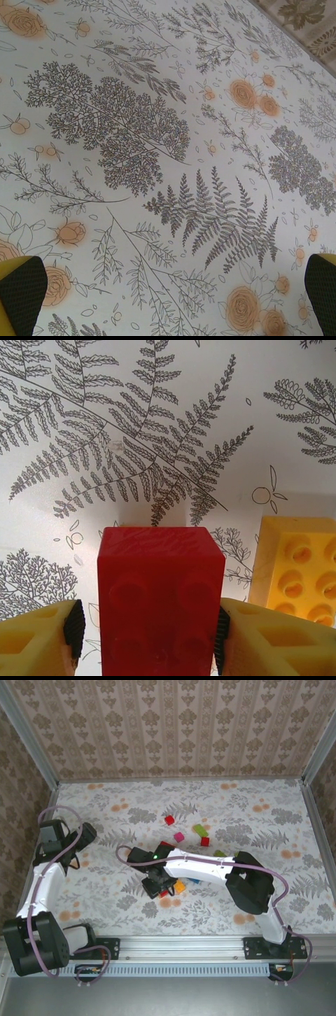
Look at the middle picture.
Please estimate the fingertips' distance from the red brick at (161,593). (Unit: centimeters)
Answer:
1.9 centimeters.
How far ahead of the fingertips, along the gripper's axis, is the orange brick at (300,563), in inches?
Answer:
Around 0.7 inches to go.
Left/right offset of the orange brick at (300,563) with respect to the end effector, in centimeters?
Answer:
From here, 6.1 centimeters right.
